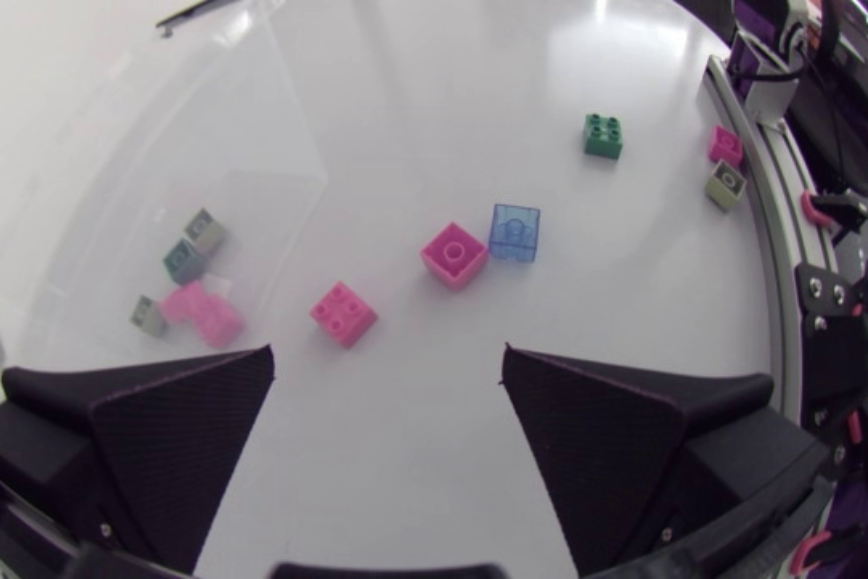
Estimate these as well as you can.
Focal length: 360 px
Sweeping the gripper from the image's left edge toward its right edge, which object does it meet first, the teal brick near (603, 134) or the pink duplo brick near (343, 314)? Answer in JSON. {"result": "the pink duplo brick"}
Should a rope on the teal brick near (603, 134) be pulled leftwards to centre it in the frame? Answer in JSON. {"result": "yes"}
